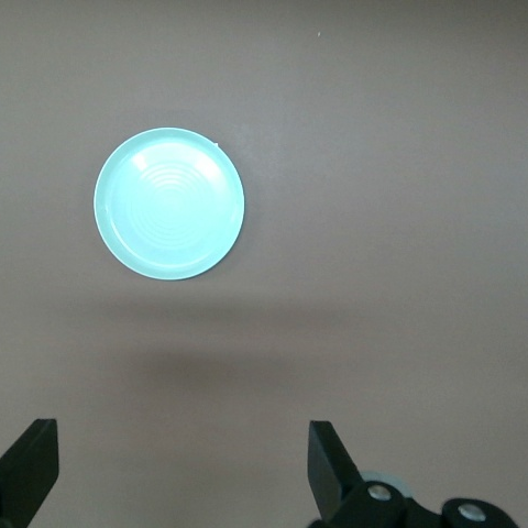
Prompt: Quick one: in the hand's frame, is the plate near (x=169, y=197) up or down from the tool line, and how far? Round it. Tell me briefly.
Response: Shift 12cm up.

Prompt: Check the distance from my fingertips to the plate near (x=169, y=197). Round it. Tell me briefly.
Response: 40cm.

